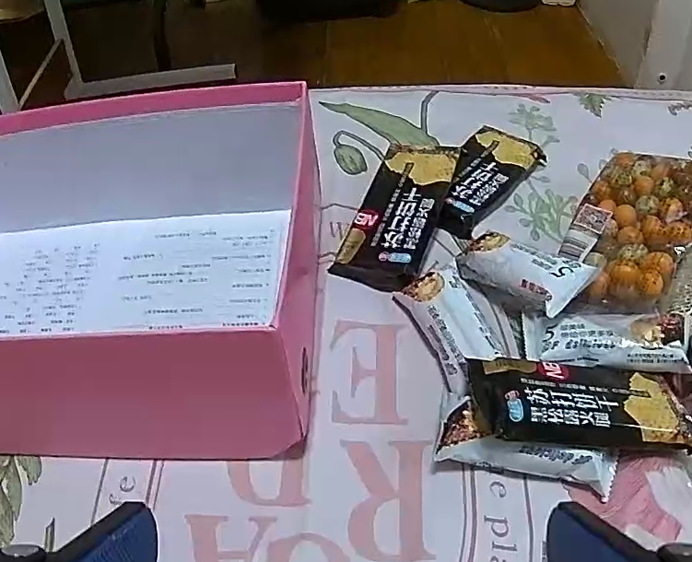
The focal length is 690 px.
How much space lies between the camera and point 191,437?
1.159ft

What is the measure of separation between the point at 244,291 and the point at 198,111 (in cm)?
12.5

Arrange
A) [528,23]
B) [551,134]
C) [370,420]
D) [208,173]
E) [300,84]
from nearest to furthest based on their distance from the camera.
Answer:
1. [370,420]
2. [300,84]
3. [208,173]
4. [551,134]
5. [528,23]

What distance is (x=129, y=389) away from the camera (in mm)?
321

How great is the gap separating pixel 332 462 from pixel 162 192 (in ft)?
0.80

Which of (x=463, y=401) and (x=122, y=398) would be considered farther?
(x=463, y=401)

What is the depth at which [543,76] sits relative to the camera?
4.841 ft

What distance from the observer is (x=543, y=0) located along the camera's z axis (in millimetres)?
1740

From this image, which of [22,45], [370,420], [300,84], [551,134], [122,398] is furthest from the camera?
[22,45]

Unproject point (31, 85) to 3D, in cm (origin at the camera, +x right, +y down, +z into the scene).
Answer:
(-58.7, -38.1, 116.8)

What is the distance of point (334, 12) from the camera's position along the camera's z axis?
166.1 cm

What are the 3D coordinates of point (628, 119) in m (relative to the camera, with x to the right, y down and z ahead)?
(0.255, -0.152, 0.579)

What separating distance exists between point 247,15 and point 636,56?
0.98 metres

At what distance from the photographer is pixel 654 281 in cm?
38.7

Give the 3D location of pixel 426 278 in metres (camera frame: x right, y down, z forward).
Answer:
(0.049, -0.002, 0.424)

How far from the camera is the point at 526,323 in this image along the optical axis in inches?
15.83

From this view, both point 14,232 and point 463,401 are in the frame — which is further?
point 14,232

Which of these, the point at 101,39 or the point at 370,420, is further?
the point at 101,39

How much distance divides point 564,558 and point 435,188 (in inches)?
14.30

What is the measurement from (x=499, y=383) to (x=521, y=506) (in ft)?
0.22

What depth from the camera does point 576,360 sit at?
1.230 feet

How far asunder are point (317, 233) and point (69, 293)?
0.596ft

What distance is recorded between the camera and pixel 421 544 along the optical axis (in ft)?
1.08
